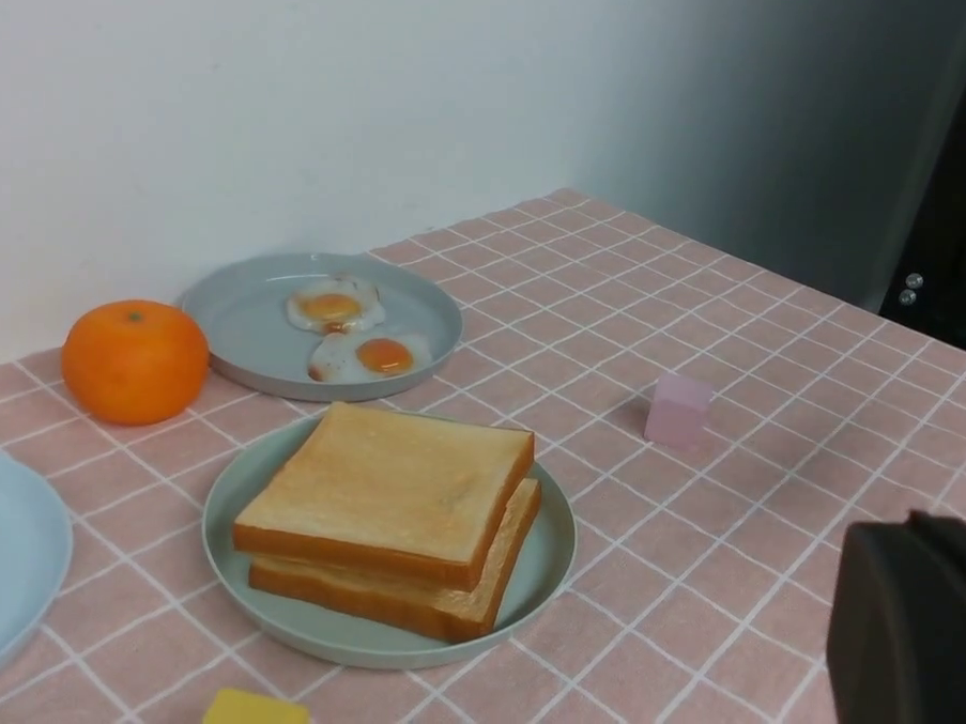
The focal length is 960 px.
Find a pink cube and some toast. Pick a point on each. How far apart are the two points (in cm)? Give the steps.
Pink cube: pixel (683, 396), depth ≈ 65.0 cm
Toast: pixel (383, 501), depth ≈ 49.8 cm
Gap in the image plane ≈ 18.4 cm
Depth gap = 65.0 − 49.8 = 15.2 cm
Total distance = √(gap in the image plane² + depth gap²) = √(18.4² + 15.2²) = 23.9 cm
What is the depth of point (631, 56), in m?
0.968
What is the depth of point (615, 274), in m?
0.890
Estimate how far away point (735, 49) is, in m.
1.116
